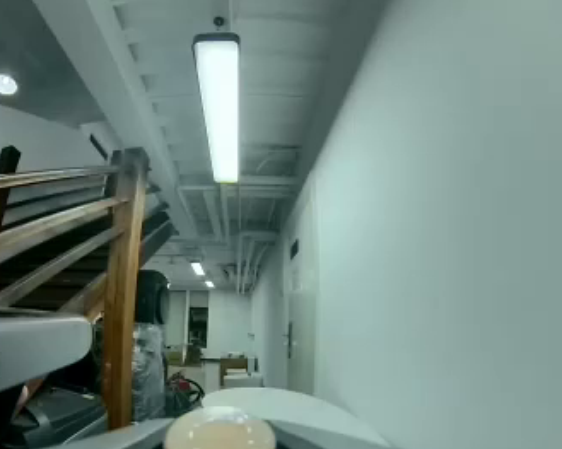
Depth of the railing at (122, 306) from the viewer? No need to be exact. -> 1.2 m
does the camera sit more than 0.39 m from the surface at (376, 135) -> Yes
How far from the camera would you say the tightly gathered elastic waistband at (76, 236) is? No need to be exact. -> This photo doesn't show any tightly gathered elastic waistband.
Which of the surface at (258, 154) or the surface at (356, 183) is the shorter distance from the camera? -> The surface at (356, 183)
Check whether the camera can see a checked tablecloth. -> No
